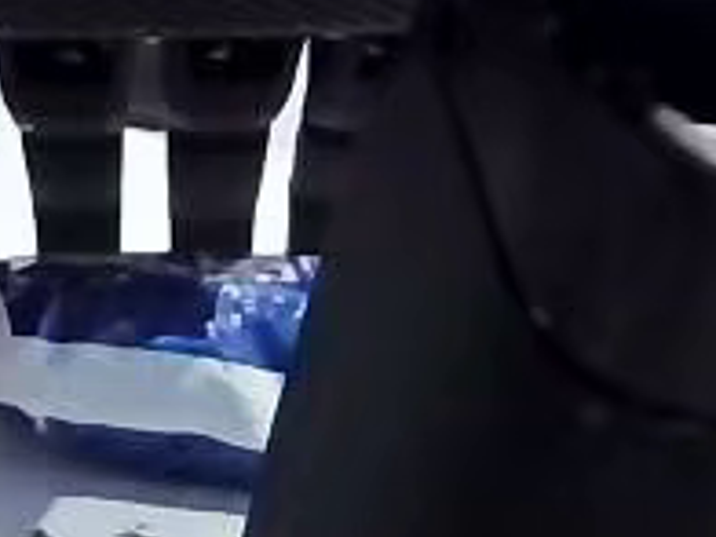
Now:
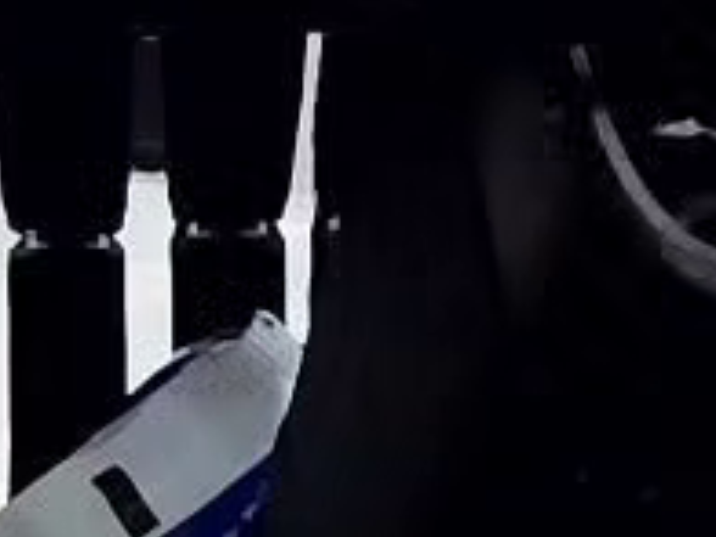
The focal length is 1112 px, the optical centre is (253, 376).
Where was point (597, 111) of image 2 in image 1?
on the gripper
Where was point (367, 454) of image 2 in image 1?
on the gripper
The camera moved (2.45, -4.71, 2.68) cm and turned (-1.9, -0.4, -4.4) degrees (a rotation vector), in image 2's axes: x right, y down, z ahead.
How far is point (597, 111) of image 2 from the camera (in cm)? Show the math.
Match in image 1: it moves with the camera, so can't triangulate
Depth ≈ 5.4 cm
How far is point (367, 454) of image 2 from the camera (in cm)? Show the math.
Match in image 1: it moves with the camera, so can't triangulate
Depth ≈ 6.3 cm
